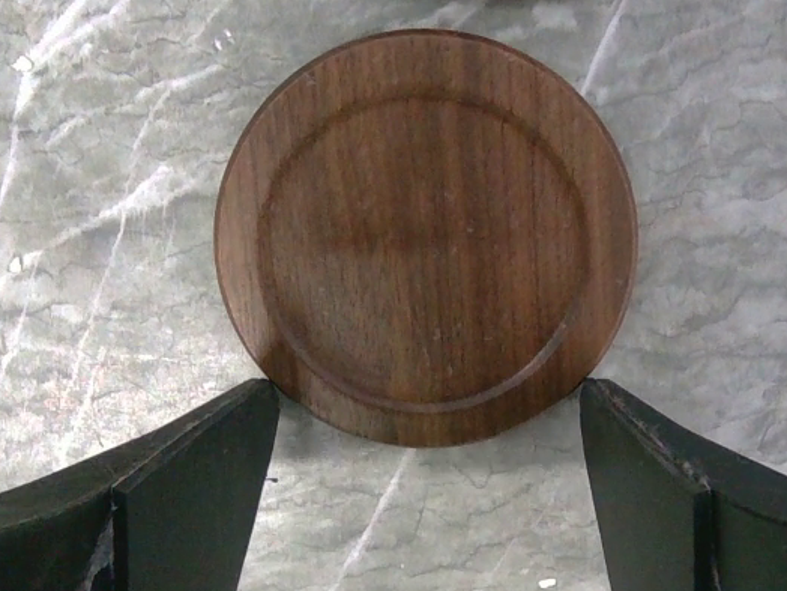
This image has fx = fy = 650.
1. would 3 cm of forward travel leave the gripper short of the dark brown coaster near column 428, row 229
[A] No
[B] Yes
[A]
